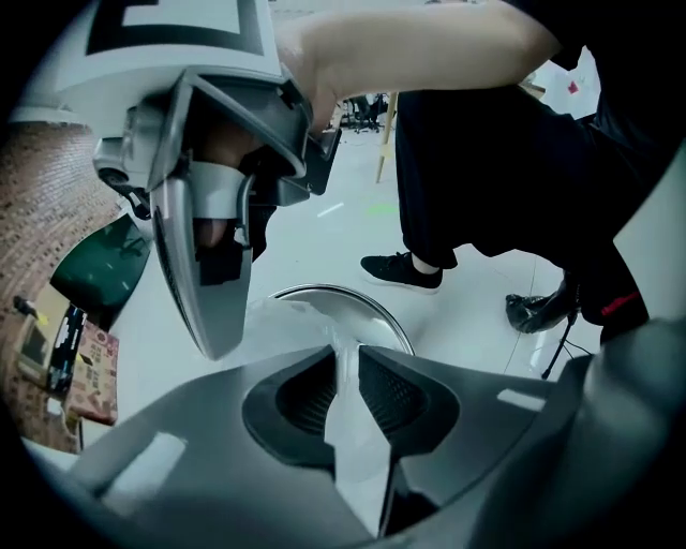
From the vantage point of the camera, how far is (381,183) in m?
1.071

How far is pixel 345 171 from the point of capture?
4.345 feet

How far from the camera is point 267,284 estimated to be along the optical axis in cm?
62.0

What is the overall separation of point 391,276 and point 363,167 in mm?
1251

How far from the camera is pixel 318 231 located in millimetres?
795

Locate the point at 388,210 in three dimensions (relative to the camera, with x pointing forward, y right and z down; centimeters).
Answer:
(83.5, 23.0, -32.3)

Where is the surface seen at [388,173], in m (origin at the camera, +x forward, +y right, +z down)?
(1.185, 0.345, -0.791)

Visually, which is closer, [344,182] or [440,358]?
[440,358]

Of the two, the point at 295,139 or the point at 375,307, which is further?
the point at 375,307

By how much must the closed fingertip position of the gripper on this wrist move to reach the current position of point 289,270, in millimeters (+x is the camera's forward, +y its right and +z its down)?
(542, -241, -51)

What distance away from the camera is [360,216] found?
0.834 m

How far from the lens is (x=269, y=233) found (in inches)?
33.43

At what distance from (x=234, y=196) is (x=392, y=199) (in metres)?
0.986

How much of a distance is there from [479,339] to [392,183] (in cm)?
106.2

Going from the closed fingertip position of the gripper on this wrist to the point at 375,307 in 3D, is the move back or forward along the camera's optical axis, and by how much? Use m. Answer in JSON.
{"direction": "forward", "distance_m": 0.087}

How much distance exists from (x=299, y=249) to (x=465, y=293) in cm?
69.8

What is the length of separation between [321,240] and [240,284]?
679mm

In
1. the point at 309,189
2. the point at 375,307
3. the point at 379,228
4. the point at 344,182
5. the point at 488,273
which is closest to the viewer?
the point at 309,189

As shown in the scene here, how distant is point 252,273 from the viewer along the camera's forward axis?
0.668m

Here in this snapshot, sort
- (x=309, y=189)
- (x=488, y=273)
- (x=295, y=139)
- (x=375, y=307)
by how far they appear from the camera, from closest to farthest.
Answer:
(x=295, y=139) < (x=309, y=189) < (x=375, y=307) < (x=488, y=273)

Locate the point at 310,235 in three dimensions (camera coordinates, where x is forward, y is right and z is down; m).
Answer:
(0.780, -0.177, -0.172)

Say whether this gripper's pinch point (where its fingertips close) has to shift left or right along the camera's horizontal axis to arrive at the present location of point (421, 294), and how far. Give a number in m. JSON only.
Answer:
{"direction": "right", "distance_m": 0.245}

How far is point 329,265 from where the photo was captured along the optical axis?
0.641 meters

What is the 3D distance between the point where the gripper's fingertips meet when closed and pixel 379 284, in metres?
0.450

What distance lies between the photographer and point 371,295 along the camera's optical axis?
0.536 m

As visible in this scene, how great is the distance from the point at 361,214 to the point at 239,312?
0.827 meters

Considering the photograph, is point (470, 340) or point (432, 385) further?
point (470, 340)
